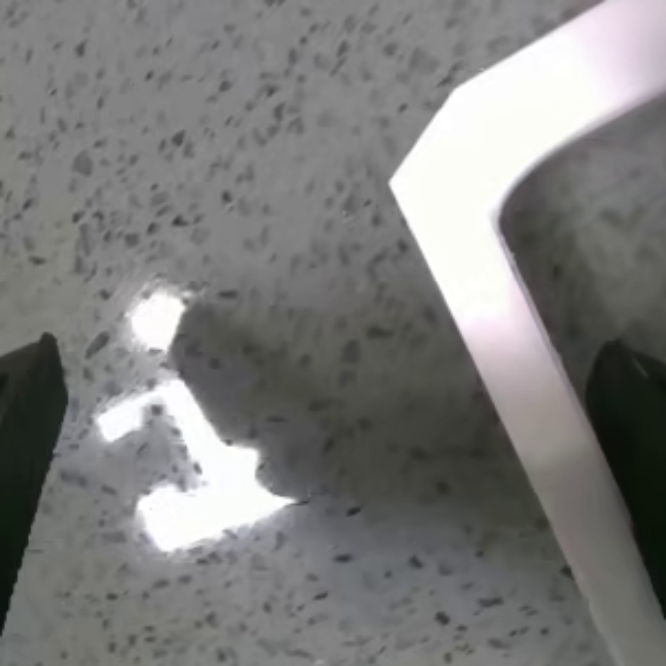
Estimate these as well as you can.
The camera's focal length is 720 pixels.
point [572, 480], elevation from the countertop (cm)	3.5
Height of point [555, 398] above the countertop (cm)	3.6
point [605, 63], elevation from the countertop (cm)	3.9
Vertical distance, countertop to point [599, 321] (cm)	0.0
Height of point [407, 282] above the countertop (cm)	0.0
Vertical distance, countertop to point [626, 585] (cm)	3.6
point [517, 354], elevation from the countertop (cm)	3.6
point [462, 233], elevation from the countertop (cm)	3.6
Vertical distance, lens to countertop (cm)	14.7
